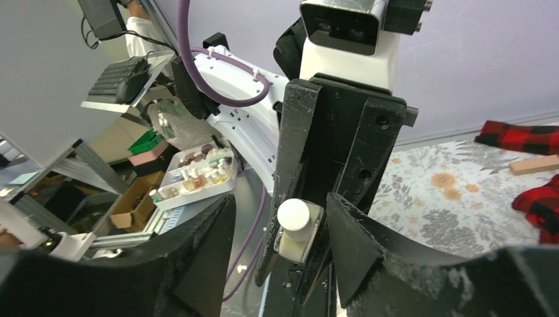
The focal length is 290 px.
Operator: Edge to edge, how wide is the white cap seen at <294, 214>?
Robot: 15 millimeters
